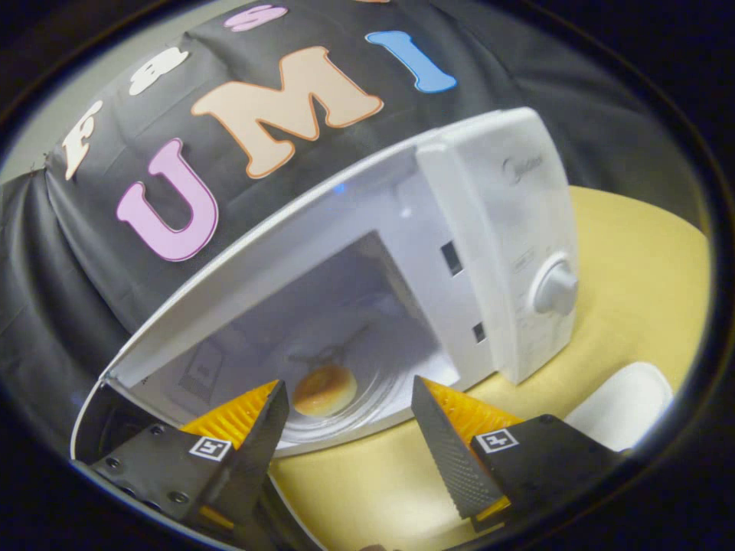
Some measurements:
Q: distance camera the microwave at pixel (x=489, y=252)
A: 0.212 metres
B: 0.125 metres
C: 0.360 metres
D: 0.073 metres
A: B
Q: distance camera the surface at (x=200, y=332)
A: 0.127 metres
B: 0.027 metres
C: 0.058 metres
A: A
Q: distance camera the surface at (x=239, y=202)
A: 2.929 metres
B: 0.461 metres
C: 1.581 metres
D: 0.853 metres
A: B
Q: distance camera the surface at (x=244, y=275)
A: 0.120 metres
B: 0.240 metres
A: A
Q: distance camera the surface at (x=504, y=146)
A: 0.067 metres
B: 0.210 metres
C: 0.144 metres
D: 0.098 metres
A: D
